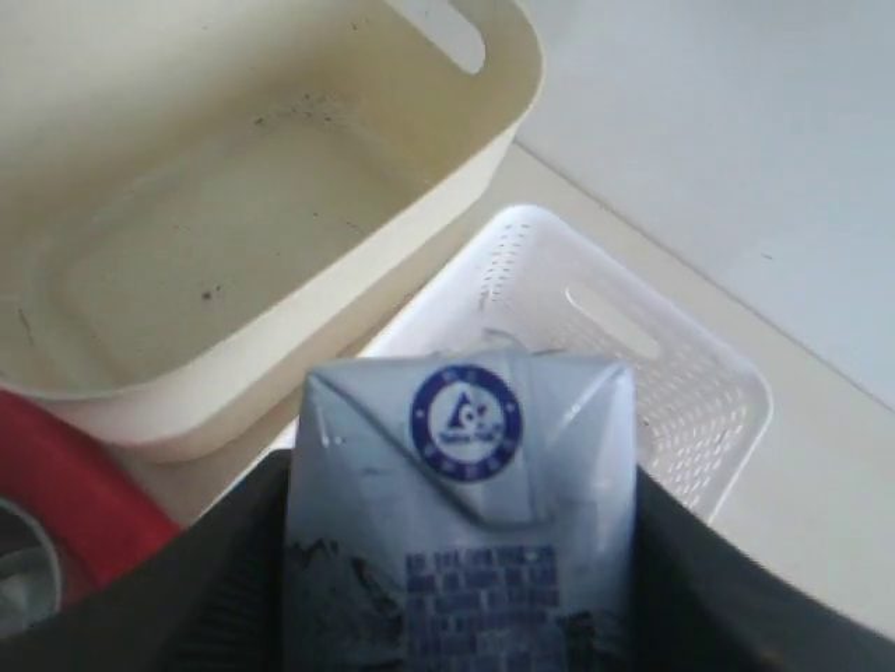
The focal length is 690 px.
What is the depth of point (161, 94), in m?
0.355
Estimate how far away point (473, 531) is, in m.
0.086
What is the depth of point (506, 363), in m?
0.092
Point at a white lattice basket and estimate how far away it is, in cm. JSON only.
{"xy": [529, 280], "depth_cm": 35.4}
